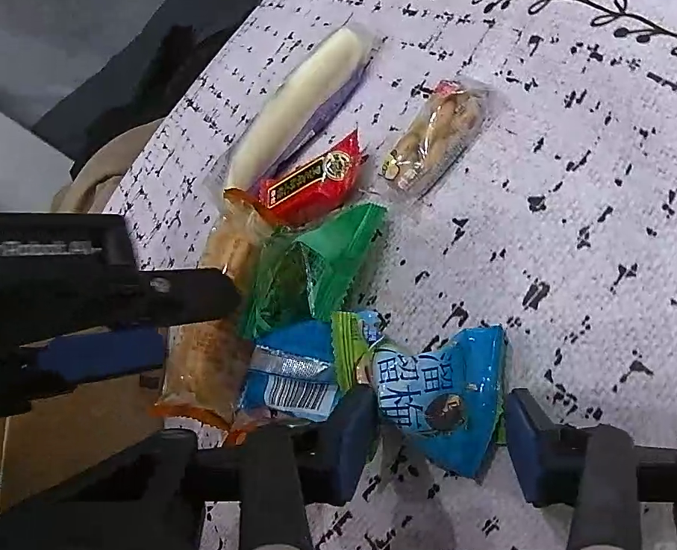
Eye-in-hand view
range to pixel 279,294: 208 mm.
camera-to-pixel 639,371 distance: 136 mm.
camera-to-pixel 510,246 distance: 182 mm.
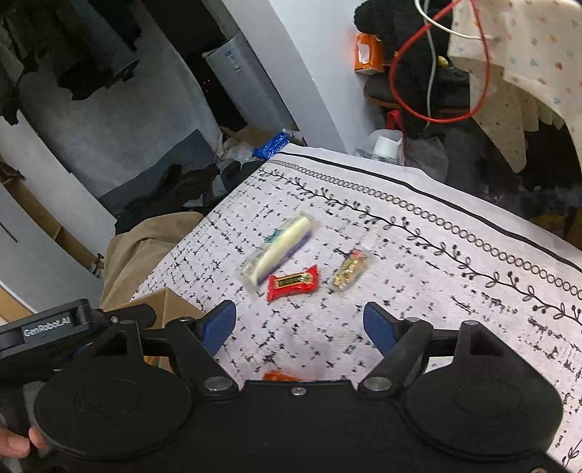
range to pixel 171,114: 1643 mm.
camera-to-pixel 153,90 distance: 1484 mm.
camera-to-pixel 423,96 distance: 560 mm.
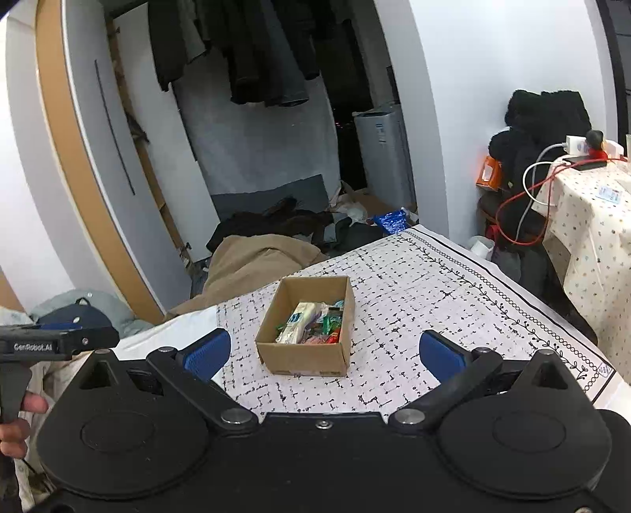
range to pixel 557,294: 813 mm.
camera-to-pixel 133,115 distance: 1556 mm.
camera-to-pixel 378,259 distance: 816 mm.
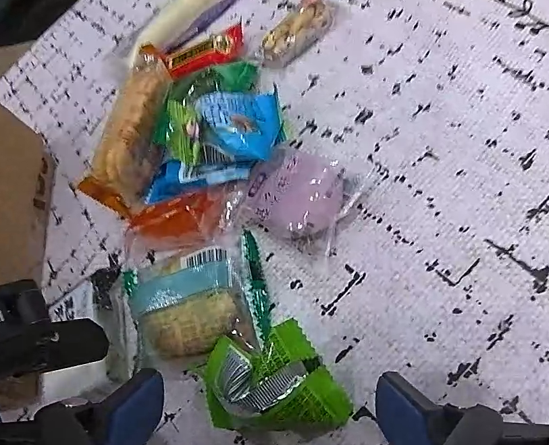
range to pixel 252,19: 337 mm.
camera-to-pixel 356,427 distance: 174 mm.
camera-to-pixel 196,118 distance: 234 mm.
